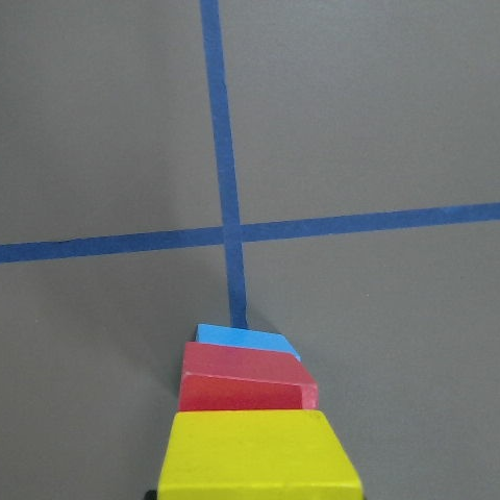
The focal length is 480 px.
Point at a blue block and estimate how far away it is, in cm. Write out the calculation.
Pixel: (244, 339)
Edge pixels: (197, 331), (293, 348)
Span in pixels = √((293 - 197)² + (348 - 331)²) = 97 px
Physical span ≈ 5.2 cm
Depth = focal length · physical span / span in pixels = 480 · 5.2 / 97 = 25.7 cm
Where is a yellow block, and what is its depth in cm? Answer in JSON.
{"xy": [254, 454], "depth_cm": 14.3}
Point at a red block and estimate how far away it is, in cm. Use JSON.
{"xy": [244, 377], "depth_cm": 19.3}
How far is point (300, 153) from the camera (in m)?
0.271
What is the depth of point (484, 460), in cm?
28.6
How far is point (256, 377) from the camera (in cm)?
19.5
